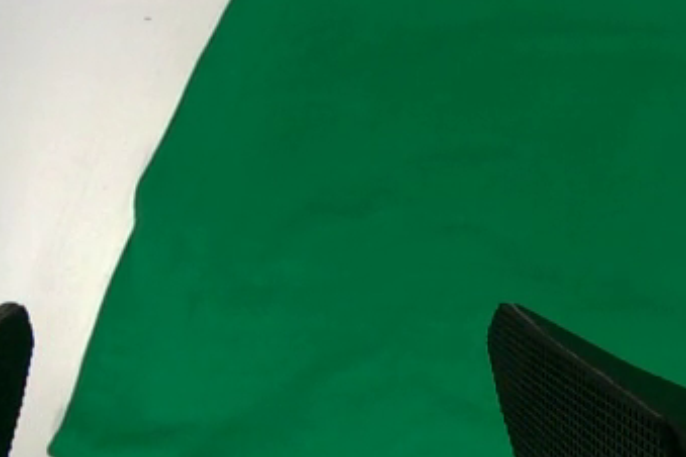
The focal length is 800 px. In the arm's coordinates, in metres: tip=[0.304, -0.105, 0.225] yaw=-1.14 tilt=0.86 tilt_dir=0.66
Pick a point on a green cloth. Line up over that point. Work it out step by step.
Green cloth: at (563, 49)
Where the gripper would land: (383, 256)
Gap right in the image ≈ 0.075 m
Gap up in the image ≈ 0.088 m
Image right, in the arm's axes = (cos(yaw), sin(yaw)) = (cos(-1.14), sin(-1.14)) = (0.418, -0.909)
Image up, in the arm's axes = (-sin(yaw), cos(yaw)) = (0.909, 0.418)
Move = gap right · image right + gap up · image up = 0.075 · (0.418, -0.909) + 0.088 · (0.909, 0.418) = (0.111, -0.031) m
Goal = tip + move = (0.304, -0.105) + (0.111, -0.031) = (0.415, -0.136) m
Length of the move = √(0.111² + (-0.031)²) = 0.115 m
Lined up already (within 0.02 m)? 0.115 ≥ 0.02, so no
